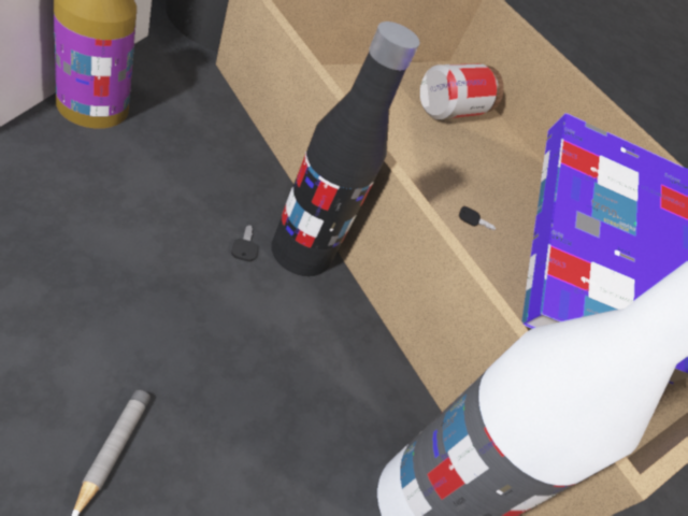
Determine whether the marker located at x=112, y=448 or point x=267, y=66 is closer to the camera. the marker located at x=112, y=448
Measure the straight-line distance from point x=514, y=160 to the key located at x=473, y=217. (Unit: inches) 6.5 inches
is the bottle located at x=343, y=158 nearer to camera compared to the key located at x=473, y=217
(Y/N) Y
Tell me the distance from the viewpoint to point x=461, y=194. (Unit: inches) 27.3 inches
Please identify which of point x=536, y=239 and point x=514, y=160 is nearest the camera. point x=536, y=239
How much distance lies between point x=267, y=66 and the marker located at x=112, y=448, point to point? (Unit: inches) 15.8 inches
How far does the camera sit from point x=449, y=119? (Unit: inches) 31.2 inches
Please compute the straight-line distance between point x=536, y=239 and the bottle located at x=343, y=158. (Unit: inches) 9.0 inches
